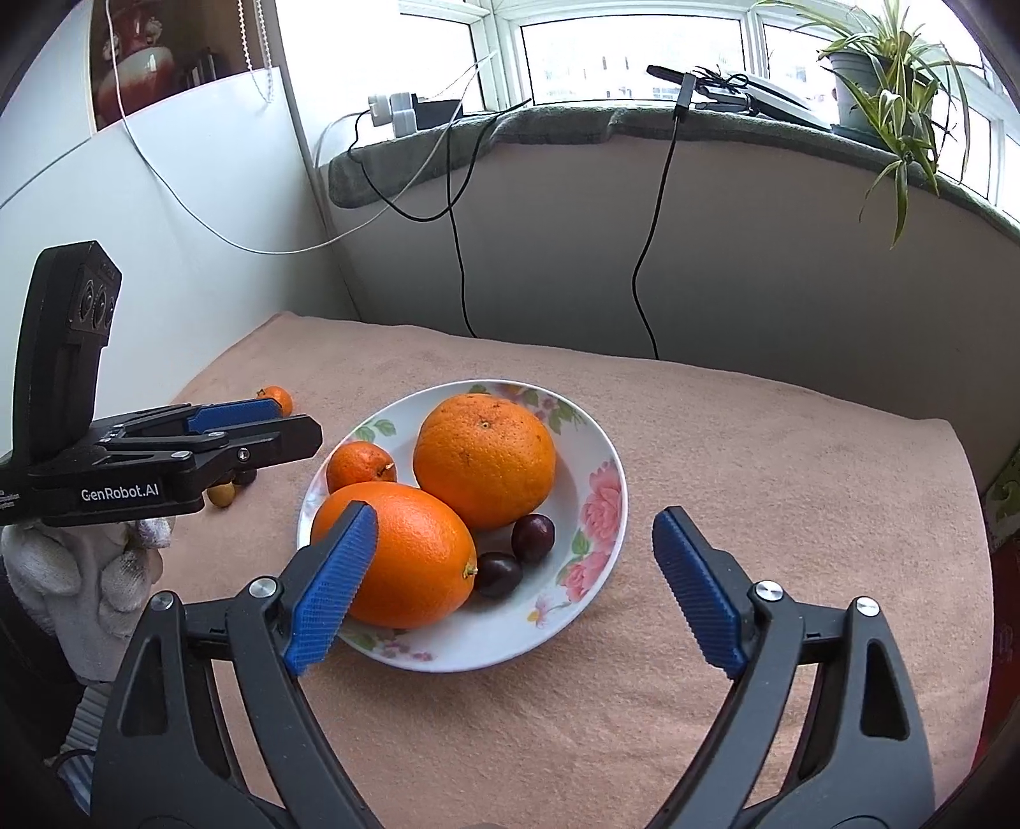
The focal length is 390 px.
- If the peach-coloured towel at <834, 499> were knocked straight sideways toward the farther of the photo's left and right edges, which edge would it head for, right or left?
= left
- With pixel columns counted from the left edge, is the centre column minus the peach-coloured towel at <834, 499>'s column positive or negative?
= negative
